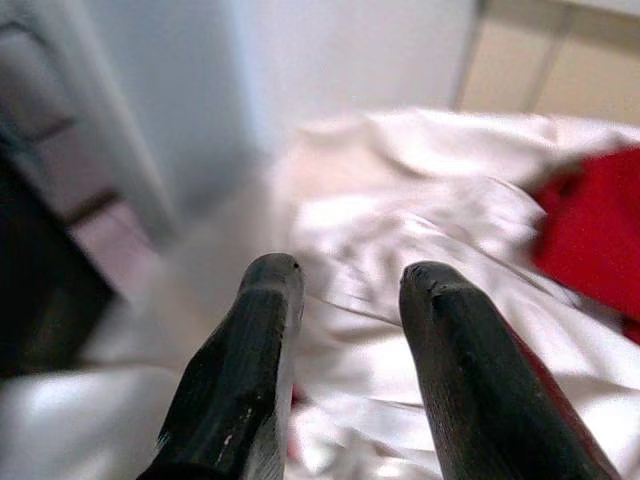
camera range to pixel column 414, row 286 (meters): 0.09
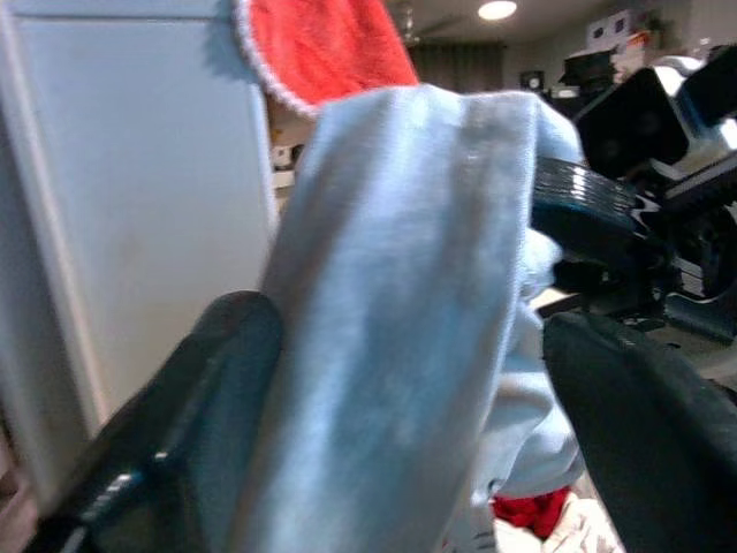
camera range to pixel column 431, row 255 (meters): 0.10
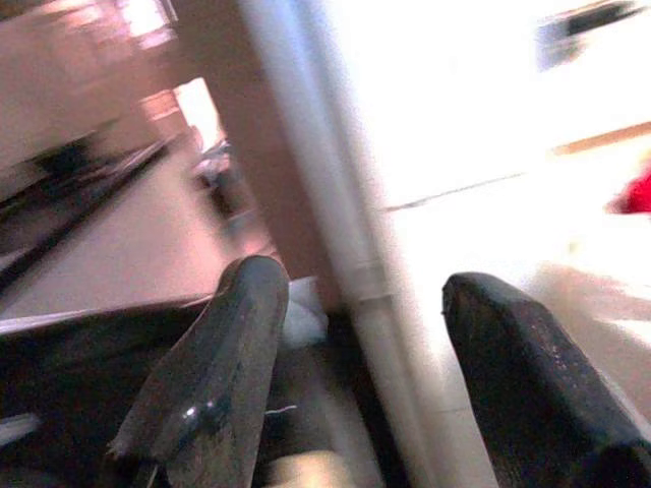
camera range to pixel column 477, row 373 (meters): 0.09
